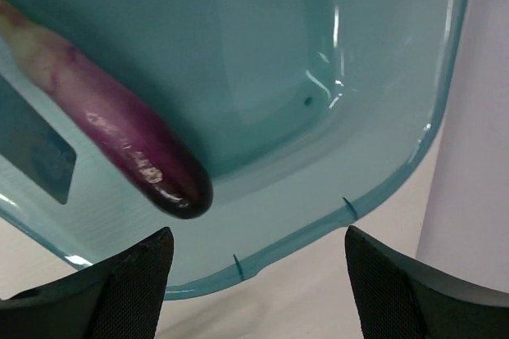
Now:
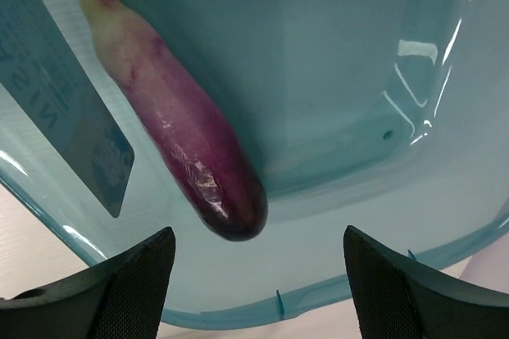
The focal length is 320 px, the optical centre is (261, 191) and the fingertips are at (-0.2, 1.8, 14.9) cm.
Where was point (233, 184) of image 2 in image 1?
[171, 166]
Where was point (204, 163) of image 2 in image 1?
[137, 147]
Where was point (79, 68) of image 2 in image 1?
[6, 83]
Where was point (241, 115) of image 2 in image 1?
[168, 104]
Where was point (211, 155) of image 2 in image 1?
[141, 140]
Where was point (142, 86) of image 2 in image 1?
[64, 89]
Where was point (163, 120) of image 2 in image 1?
[91, 116]
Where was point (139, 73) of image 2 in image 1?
[59, 78]
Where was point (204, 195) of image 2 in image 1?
[147, 179]
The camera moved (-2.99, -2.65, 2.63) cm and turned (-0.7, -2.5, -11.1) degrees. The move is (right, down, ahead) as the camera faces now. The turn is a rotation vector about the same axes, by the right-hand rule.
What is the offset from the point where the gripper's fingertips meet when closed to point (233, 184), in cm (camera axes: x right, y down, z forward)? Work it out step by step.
Match in image 1: (171, 166)
Lens distortion: small
Corrected for the turn = (171, 166) rotated by (0.7, 2.5, 11.1) degrees = (192, 147)
Parallax in x = 192 - 233 = -41 px
Pixels from centre = 192 - 261 = -69 px
Depth = (focal length * move right - pixels from centre * move ahead) / parallax = (320 * (-2.99) - (-69) * 2.63) / (-41) = (-956.8 - (-181.47)) / (-41) = -775.33 / (-41) = 18.9 cm
Right of the camera = (x - centre x) * depth / focal length = (233 - 261) * 18.9 / 320 = -1.7 cm
Down from the camera = (y - centre y) * depth / focal length = (184 - 191) * 18.9 / 320 = -0.4 cm
From the fingertips = (right, down, depth) - fingertips = (-1.7, -0.4, 18.9) - (-0.2, 1.8, 14.9) = (-1.5, -2.2, 4.0) cm
Between the fingers? no
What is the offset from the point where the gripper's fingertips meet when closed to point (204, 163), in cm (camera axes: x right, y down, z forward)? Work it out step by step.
Match in image 1: (137, 147)
Lens distortion: small
Corrected for the turn = (137, 147) rotated by (0.7, 2.5, 11.1) degrees = (163, 122)
Parallax in x = 163 - 204 = -41 px
Pixels from centre = 163 - 261 = -98 px
Depth = (focal length * move right - pixels from centre * move ahead) / parallax = (320 * (-2.99) - (-98) * 2.63) / (-41) = (-956.8 - (-257.74)) / (-41) = -699.06 / (-41) = 17.1 cm
Right of the camera = (x - centre x) * depth / focal length = (204 - 261) * 17.1 / 320 = -3.0 cm
Down from the camera = (y - centre y) * depth / focal length = (163 - 191) * 17.1 / 320 = -1.5 cm
From the fingertips = (right, down, depth) - fingertips = (-3.0, -1.5, 17.1) - (-0.2, 1.8, 14.9) = (-2.8, -3.3, 2.2) cm
Between the fingers? no
